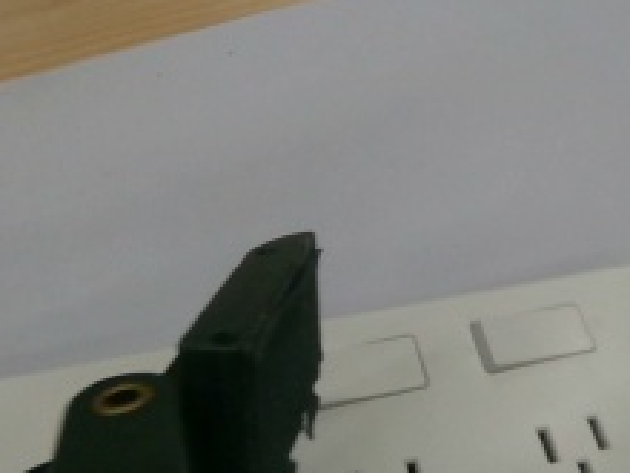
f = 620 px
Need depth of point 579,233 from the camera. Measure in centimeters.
19.7 centimeters
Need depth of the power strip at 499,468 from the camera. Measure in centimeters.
13.1 centimeters
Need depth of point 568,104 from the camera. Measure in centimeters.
23.2 centimeters
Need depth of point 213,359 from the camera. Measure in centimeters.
7.4 centimeters
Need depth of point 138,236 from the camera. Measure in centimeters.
20.3 centimeters
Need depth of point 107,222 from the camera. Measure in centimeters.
20.6 centimeters
